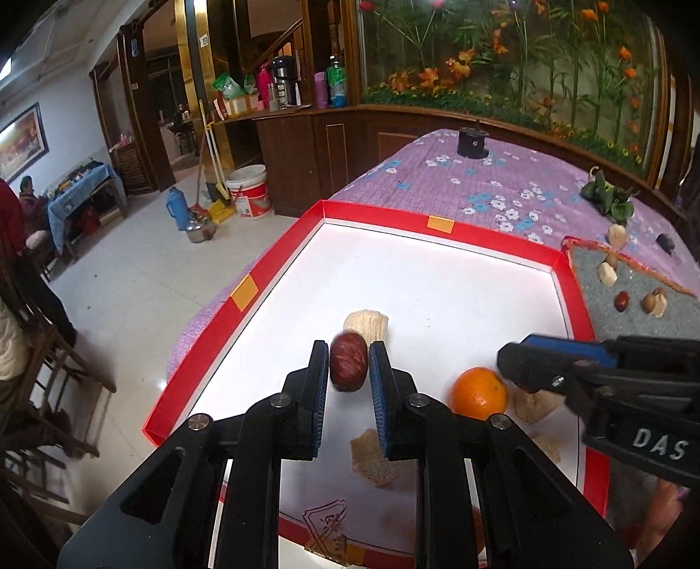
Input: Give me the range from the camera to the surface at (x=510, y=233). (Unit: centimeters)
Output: About 29 centimeters.
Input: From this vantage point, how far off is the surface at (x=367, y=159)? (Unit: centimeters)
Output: About 147 centimeters.
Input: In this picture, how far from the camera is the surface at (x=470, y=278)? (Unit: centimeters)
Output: About 22 centimeters.
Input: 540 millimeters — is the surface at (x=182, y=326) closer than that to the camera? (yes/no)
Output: No.
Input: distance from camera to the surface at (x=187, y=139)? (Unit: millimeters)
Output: About 3314 millimeters.
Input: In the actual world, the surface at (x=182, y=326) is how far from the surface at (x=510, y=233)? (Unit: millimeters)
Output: About 1434 millimeters.
